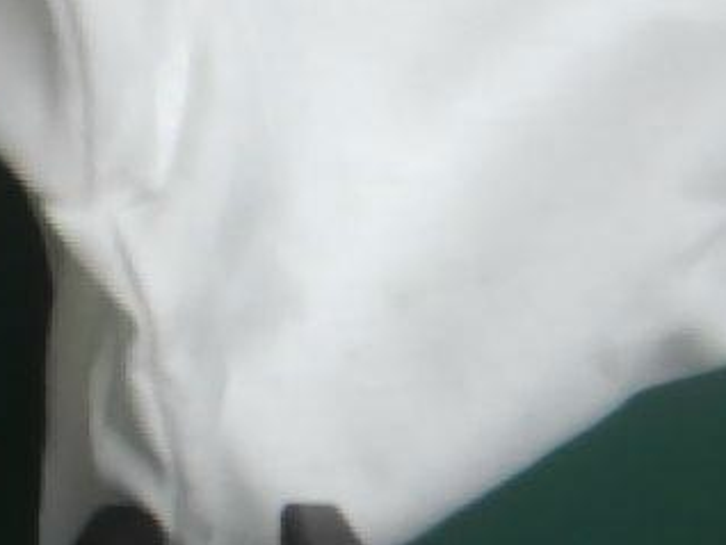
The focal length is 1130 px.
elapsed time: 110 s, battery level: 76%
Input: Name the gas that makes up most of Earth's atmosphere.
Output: Nitrogen makes up most of Earth's atmosphere.
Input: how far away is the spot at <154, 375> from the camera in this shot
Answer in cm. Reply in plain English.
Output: Maybe 13.1 centimetres.
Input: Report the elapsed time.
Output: The elapsed time is 110 seconds.
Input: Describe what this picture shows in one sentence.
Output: A blurry close-up shows creased white fabric over a dark green surface, with two dark gripper tips at the bottom edge.
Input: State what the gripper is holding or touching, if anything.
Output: The gripper appears to be touching or right up against a piece of white fabric.
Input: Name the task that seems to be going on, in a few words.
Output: Handling a piece of fabric
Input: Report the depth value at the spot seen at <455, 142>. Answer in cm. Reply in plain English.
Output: Maybe 16.5 centimetres.
